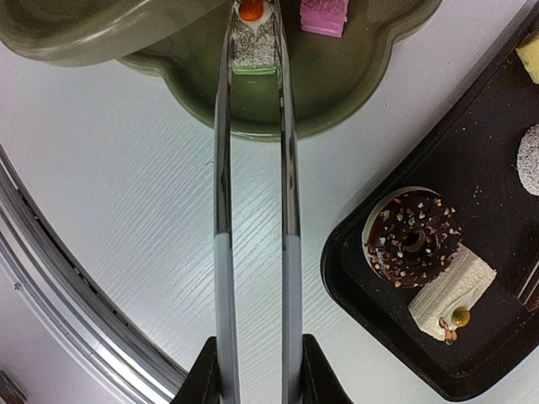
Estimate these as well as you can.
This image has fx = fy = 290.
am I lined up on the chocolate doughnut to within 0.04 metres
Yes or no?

No.

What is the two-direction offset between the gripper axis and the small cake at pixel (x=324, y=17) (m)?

Move 0.038 metres right and 0.122 metres up.

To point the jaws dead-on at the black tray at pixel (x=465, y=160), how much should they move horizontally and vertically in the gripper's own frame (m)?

Shift 0.149 metres right and 0.038 metres up.

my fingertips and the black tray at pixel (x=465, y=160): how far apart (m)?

I'd put it at 0.188 metres.

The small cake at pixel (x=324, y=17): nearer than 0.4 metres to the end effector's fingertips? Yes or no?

Yes.

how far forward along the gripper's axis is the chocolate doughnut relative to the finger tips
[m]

Around 0.078 metres to go.

